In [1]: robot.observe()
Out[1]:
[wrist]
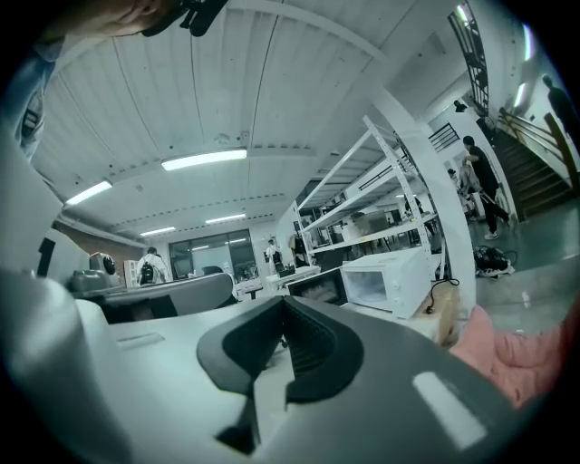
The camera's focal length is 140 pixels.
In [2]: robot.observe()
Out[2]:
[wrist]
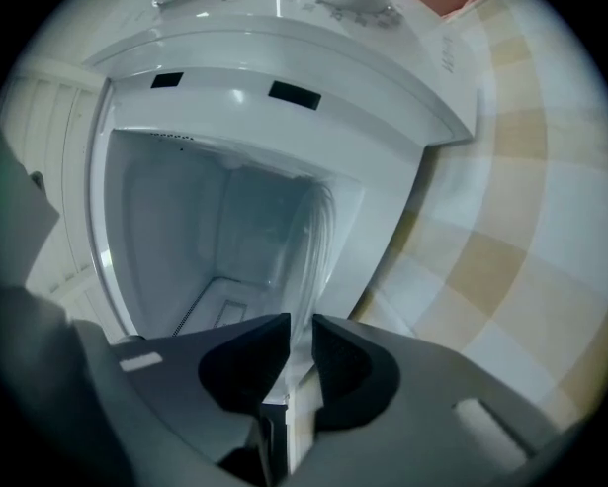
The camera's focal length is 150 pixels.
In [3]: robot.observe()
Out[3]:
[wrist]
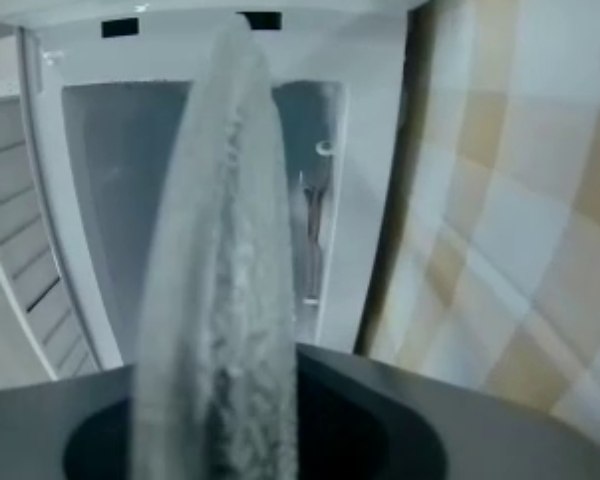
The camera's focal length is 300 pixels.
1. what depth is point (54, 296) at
roughly 4.1 feet
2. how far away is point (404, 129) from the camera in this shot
roughly 0.6 feet
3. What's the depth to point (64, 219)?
roughly 0.6 feet
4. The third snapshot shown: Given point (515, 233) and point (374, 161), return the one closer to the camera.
point (515, 233)
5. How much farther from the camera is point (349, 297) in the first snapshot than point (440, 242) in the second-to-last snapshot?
2.4 feet
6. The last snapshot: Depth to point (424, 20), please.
roughly 0.5 feet
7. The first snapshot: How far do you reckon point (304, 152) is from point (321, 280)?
roughly 7.7 feet
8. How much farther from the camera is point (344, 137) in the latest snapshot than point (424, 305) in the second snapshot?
0.3 feet
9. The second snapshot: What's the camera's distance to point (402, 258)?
roughly 0.3 feet
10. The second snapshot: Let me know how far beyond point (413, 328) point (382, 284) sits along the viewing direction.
roughly 0.1 feet
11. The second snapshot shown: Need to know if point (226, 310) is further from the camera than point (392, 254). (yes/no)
yes
